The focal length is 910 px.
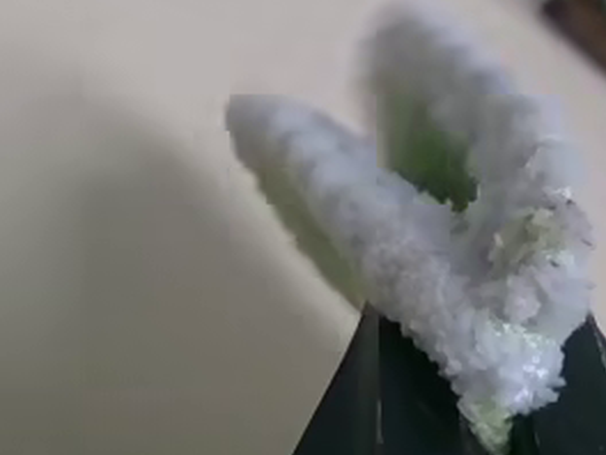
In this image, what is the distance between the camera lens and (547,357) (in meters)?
0.066

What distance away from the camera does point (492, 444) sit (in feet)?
0.212

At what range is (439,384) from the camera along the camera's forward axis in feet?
0.217

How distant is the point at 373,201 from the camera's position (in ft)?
0.267

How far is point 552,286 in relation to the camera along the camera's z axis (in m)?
0.069

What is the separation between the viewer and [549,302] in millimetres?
68

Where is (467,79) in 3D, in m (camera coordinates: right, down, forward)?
(0.017, -0.016, 0.094)

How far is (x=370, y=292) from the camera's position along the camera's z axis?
0.242ft

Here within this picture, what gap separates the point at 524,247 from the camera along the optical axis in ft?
0.232

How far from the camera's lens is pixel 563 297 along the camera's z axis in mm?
68

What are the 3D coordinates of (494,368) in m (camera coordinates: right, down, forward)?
(0.014, 0.010, 0.065)
